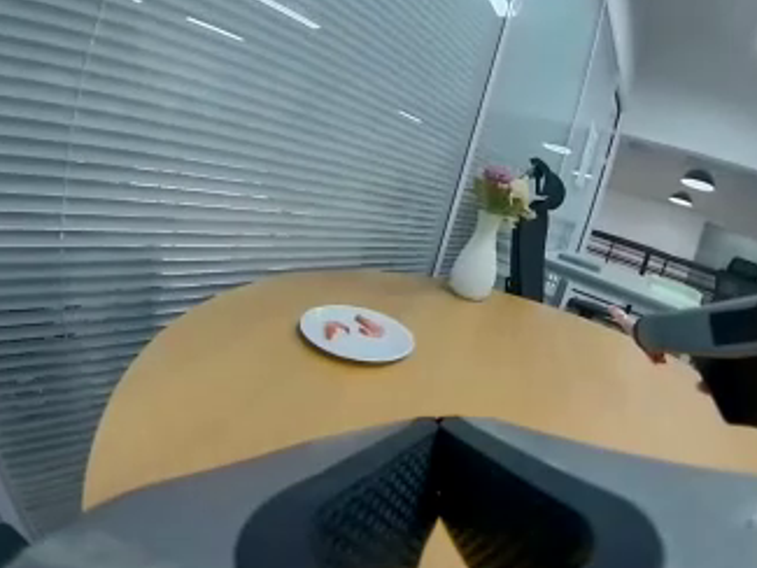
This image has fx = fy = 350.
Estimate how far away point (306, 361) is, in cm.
41.0
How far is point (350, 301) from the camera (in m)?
0.643
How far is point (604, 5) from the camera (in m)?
1.759
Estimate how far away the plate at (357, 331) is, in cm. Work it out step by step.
Actual size ≈ 16.5 cm
Edges: (298, 325), (413, 344)
Size in pixels = √((413 − 298)² + (344 − 325)²) = 117 px
Distance from the camera = focal length × actual size ÷ size in pixels = 350 × 16.5 ÷ 117 = 49.4 cm
